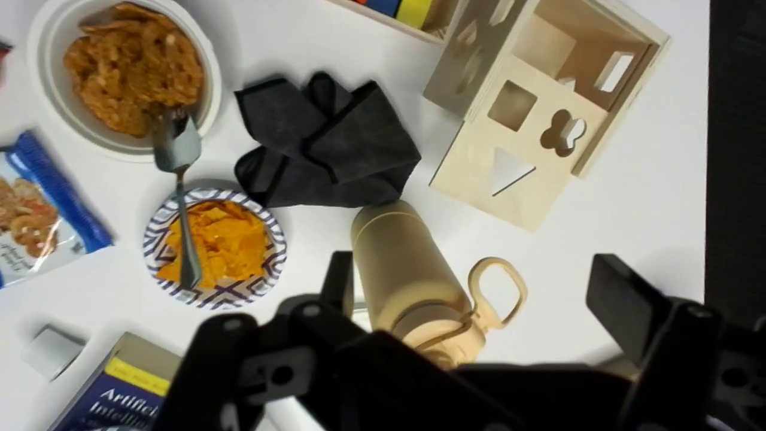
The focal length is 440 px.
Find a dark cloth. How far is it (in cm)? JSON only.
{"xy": [334, 143], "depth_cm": 46.6}
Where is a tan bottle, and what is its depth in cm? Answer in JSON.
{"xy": [407, 263], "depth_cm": 40.1}
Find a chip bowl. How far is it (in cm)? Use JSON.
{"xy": [224, 245], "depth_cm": 51.0}
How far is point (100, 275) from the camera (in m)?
0.515
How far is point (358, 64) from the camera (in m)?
0.474
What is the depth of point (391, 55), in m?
0.476
